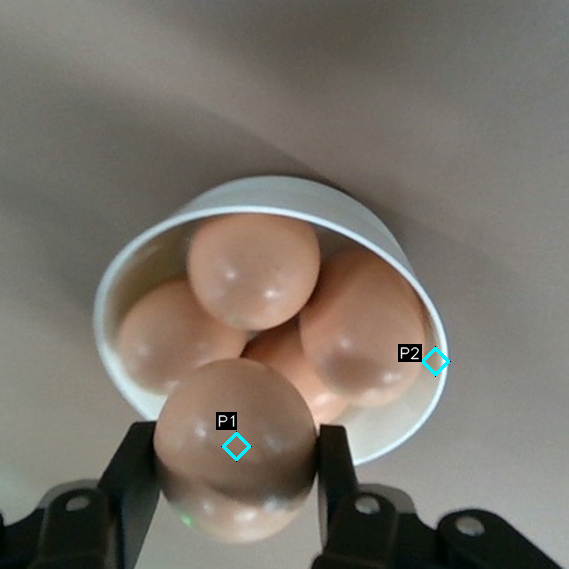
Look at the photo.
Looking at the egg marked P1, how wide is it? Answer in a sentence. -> A grasp on the egg marked P1 requires a jaw opening of about 3.9 cm.
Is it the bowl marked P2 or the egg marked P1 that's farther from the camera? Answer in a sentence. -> Looking at the bowl marked P2 and the egg marked P1, the one further back is the bowl.
